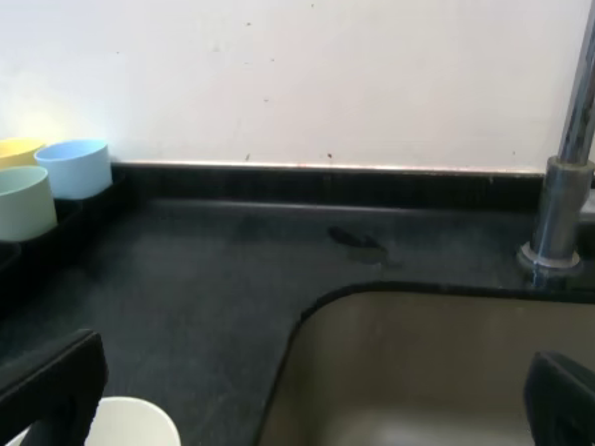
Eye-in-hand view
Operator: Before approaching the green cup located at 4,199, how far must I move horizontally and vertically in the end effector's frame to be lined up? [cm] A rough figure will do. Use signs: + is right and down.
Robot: -29, 10
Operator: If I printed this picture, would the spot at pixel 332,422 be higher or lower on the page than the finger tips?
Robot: lower
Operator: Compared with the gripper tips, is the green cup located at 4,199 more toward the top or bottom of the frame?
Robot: top
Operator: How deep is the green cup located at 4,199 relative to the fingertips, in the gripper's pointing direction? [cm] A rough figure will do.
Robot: 27
